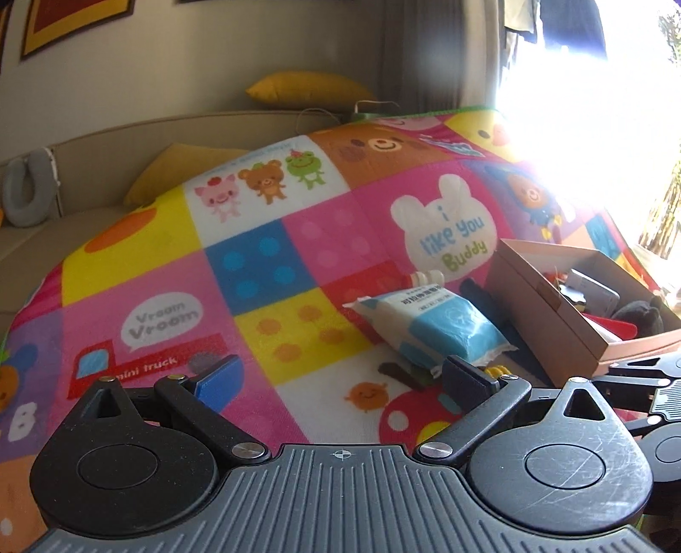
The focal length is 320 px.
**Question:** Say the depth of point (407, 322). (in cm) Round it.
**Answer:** 24 cm.

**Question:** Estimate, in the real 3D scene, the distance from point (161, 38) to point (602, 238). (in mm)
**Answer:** 1507 mm or so.

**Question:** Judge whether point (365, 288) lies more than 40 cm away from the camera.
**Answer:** no

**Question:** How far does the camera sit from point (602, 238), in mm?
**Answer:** Roughly 458 mm from the viewpoint.

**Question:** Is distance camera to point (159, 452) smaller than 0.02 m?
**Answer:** no

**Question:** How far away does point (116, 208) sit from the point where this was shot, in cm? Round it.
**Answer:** It's 84 cm away.

